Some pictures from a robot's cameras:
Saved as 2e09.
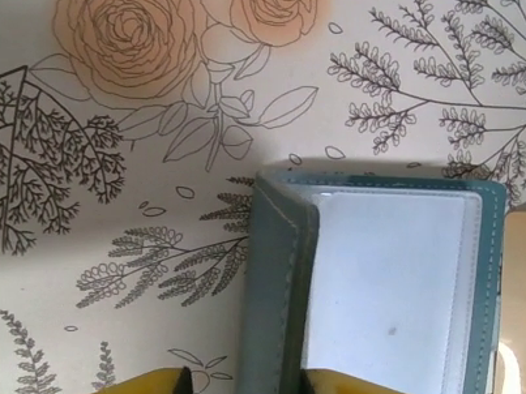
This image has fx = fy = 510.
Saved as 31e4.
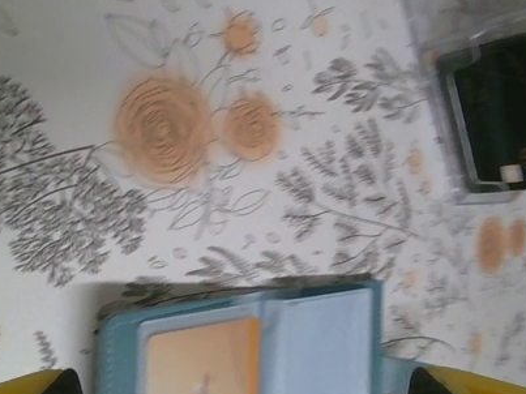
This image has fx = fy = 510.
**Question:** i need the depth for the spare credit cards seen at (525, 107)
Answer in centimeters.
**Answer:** 28.3 cm.

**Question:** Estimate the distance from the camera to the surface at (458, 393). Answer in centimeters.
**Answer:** 7.7 cm.

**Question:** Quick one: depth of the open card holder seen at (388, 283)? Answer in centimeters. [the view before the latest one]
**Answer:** 16.9 cm.

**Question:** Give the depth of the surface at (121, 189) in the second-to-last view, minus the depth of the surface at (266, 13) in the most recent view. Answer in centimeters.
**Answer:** -8.3 cm.

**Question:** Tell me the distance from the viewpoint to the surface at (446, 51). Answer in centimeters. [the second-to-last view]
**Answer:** 16.8 cm.

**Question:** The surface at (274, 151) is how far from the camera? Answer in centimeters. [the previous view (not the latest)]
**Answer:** 15.1 cm.

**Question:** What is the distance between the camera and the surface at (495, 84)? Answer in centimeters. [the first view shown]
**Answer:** 17.6 cm.

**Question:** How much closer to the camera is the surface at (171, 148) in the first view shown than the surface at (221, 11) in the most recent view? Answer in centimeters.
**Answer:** 6.4 cm.

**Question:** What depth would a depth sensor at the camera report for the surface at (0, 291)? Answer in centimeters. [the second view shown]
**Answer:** 15.3 cm.

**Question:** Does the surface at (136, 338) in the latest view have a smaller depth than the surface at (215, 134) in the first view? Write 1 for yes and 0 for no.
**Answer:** 0

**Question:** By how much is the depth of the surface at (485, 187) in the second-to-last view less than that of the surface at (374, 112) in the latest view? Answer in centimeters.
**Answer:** 9.3 cm.

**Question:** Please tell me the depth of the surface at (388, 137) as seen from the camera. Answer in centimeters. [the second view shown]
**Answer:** 27.8 cm.

